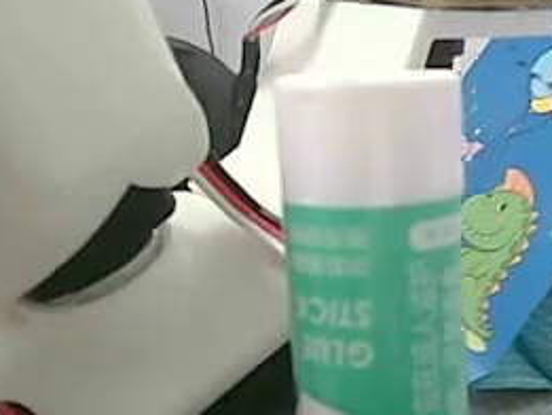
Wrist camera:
1. 41 cm — is pixel x=468, y=85 closer than that to the camera? (Y/N)
N
2. Compare pixel x=512, y=388 with pixel x=223, y=20: which one is closer to the camera?
pixel x=512, y=388
3. Tell me if pixel x=311, y=233 is beyond 6.3 cm from the camera. (Y/N)
Y
4. Which is at a greater distance from the camera, pixel x=356, y=267 or pixel x=75, y=9?
pixel x=75, y=9
5. How far off is pixel x=436, y=265 from whoever took this picture in centimetres? Round it. Number only.
11
